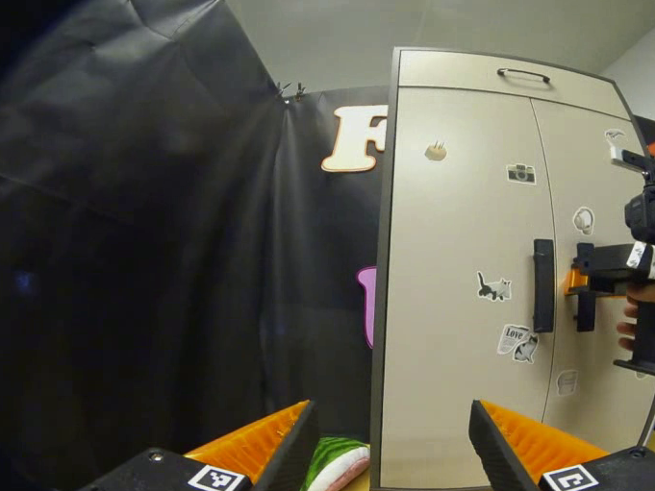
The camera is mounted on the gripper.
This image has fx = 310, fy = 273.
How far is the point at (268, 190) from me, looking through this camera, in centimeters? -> approx. 104.9 centimeters
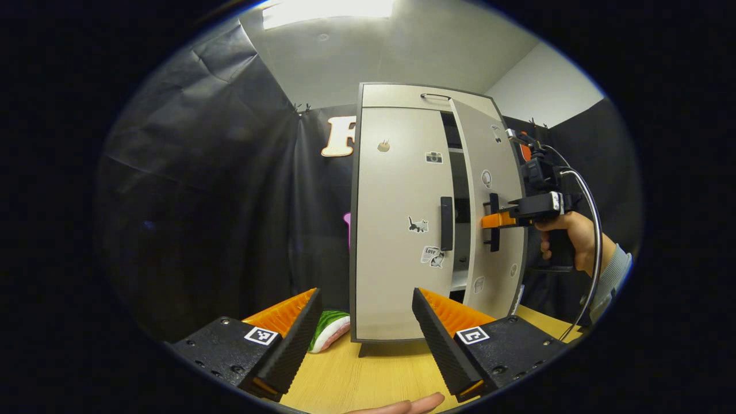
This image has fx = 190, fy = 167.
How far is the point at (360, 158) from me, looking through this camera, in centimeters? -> approx. 48.6 centimeters
